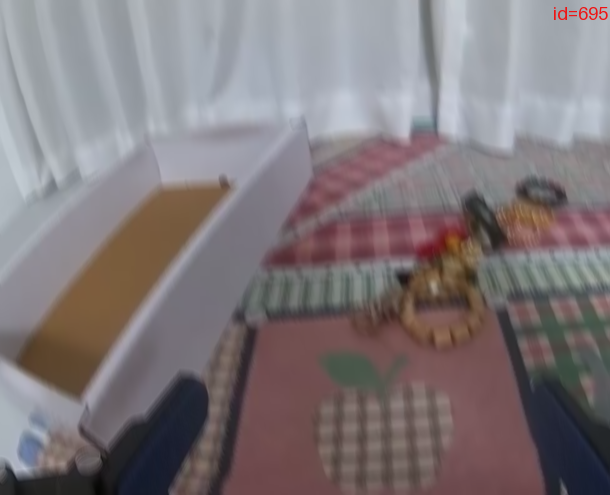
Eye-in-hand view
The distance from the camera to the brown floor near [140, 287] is 46 cm.
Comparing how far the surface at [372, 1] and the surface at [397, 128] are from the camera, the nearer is the surface at [372, 1].
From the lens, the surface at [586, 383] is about 25 cm away.
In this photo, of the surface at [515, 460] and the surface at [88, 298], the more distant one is the surface at [88, 298].
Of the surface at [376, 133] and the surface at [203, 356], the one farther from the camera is the surface at [376, 133].
